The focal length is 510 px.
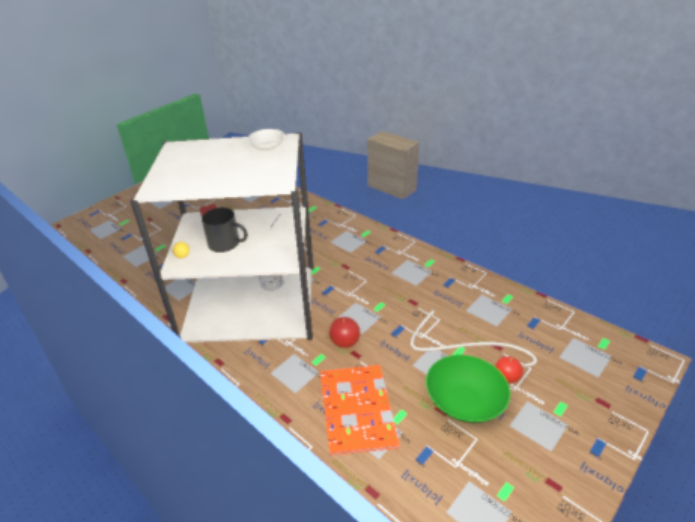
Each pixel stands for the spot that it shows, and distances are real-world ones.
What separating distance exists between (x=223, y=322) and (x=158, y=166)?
459 millimetres

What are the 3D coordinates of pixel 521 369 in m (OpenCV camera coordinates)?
(0.380, 0.237, 1.204)

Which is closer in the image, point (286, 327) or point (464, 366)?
point (464, 366)

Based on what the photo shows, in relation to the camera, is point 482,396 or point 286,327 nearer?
point 482,396

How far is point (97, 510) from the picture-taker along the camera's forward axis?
1858 millimetres

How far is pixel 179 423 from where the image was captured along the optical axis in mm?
836

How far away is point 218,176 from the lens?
3.675ft

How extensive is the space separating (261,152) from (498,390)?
76.1cm

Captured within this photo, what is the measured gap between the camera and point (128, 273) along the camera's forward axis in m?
1.565

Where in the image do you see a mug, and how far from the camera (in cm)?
[221,233], 122.9 cm

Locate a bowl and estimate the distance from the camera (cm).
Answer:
(468, 388), 121.4 cm

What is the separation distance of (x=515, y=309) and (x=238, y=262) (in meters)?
0.736

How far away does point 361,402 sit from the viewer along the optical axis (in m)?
1.179

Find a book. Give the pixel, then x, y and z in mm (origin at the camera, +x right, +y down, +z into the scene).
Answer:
(357, 411), at (17, 329, 1161)

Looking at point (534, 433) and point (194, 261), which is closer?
point (534, 433)

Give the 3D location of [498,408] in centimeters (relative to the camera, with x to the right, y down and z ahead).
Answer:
(31.4, 30.9, 114.8)

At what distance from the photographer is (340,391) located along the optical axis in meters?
1.201

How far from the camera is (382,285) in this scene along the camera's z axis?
1.497 metres

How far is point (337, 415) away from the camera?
1.152 meters

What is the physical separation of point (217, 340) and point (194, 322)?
9.8cm
